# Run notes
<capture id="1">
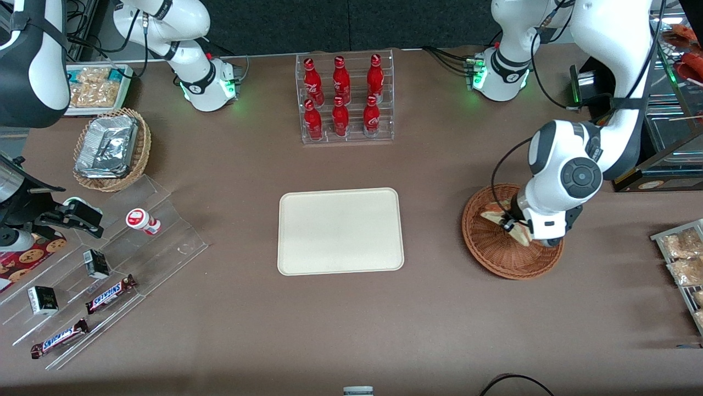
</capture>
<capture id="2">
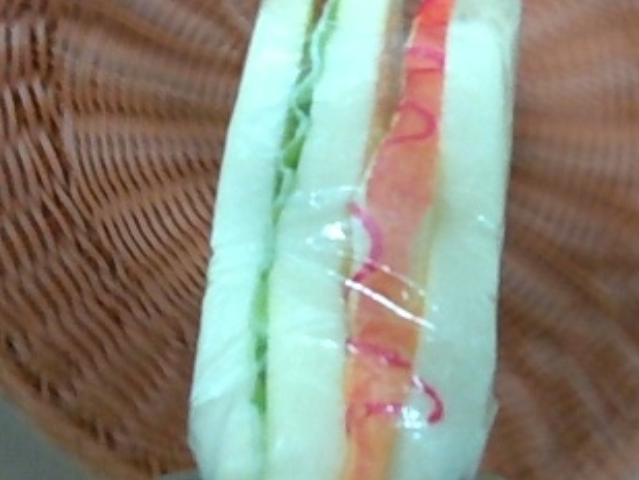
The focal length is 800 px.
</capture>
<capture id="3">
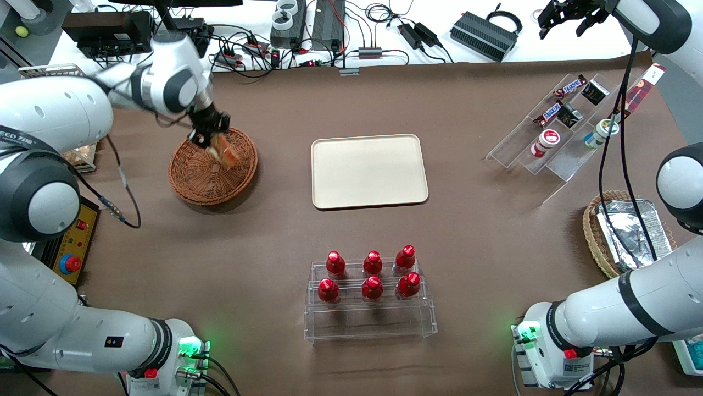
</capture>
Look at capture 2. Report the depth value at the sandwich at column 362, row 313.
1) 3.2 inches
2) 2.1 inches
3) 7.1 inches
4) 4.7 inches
4
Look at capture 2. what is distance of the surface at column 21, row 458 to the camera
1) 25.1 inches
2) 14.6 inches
2
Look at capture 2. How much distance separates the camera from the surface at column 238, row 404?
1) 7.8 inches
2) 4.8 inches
2
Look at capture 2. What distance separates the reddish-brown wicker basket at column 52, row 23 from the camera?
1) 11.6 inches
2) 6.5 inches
1
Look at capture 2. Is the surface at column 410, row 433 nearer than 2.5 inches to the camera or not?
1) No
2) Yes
1
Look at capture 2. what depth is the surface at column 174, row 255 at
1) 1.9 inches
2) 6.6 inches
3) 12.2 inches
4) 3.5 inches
3
